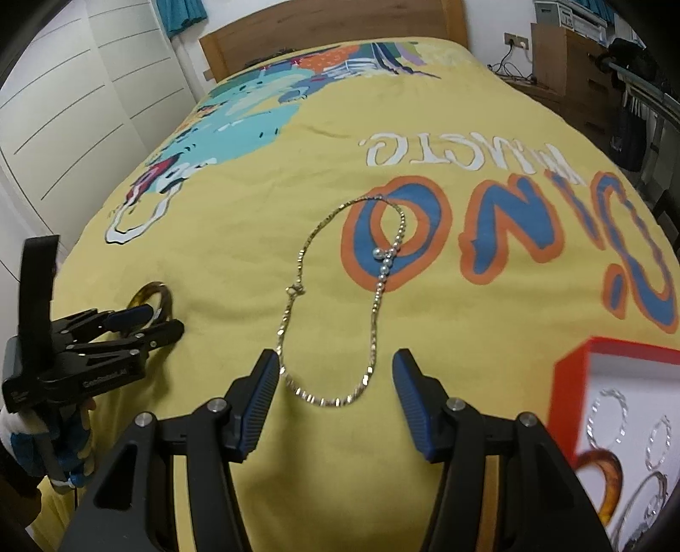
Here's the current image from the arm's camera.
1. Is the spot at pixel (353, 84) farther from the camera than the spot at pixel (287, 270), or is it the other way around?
the spot at pixel (353, 84)
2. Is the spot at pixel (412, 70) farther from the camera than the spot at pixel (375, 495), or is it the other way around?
the spot at pixel (412, 70)
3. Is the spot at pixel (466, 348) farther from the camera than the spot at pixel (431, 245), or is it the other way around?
the spot at pixel (431, 245)
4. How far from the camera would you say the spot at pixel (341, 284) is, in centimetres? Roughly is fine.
The camera is 17 cm from the spot at pixel (341, 284).
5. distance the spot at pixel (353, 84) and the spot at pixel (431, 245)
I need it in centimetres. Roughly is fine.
They're about 60 cm apart.
